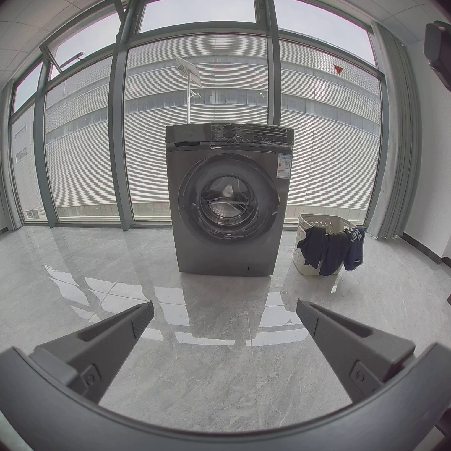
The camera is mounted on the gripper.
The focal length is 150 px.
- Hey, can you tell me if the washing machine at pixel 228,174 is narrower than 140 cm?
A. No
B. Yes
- B
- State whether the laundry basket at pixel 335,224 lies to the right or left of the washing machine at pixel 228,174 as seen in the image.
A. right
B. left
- A
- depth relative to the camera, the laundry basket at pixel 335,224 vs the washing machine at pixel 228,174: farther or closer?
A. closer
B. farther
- B
